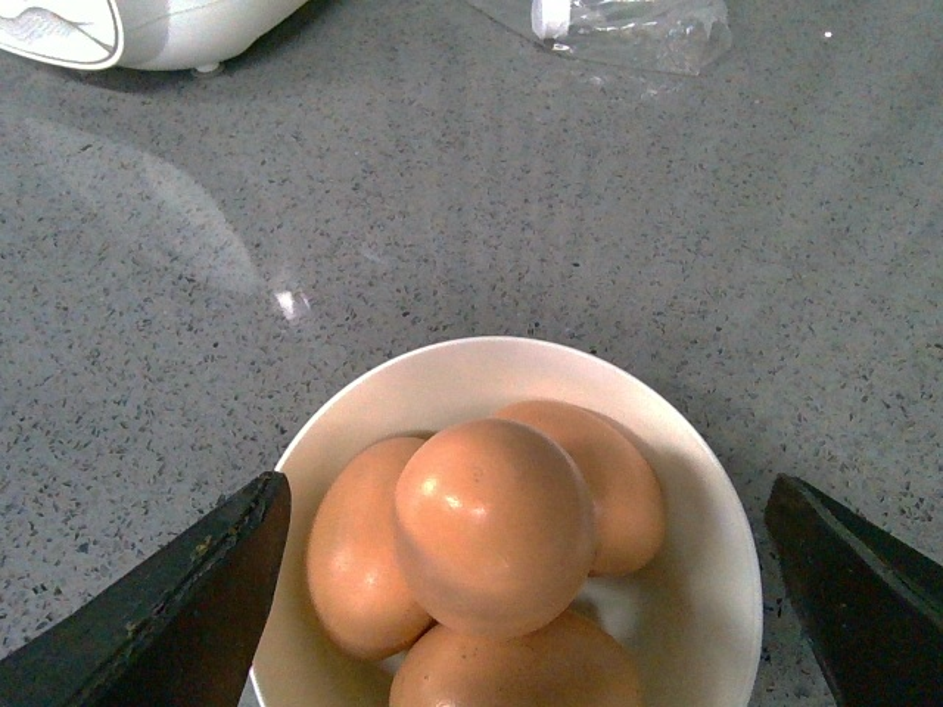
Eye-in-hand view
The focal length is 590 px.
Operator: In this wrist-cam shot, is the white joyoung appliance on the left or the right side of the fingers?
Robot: left
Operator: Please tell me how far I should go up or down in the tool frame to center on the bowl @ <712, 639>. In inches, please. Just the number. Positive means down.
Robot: 2.1
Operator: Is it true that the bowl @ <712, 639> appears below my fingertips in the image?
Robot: yes
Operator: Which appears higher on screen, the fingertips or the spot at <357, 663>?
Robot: the fingertips
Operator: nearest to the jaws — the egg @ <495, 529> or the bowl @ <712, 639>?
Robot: egg
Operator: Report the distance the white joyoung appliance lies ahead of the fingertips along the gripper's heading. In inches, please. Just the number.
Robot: 9.6
